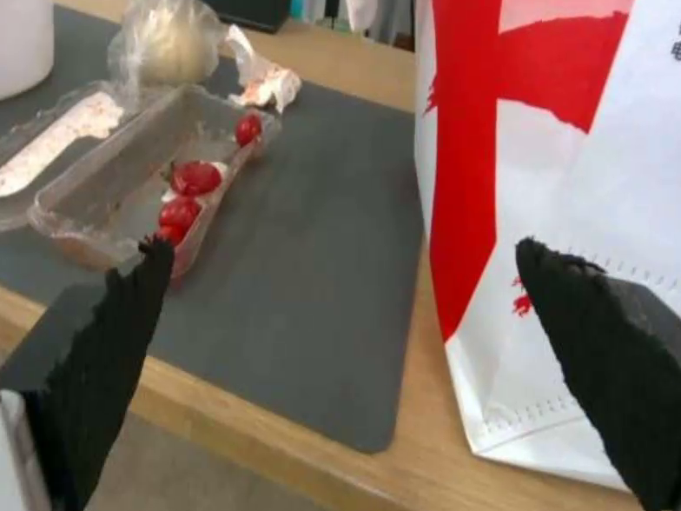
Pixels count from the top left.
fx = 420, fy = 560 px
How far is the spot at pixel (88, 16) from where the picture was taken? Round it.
About 0.57 m.
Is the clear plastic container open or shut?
Open
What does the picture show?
Two dark gripper fingers reach over a wooden table with a dark grey mat, an open clear plastic container holding a few red fruits, crumpled waste, and a large red and white bag.
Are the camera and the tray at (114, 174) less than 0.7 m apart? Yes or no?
Yes.
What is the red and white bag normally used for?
Carrying food or other goods
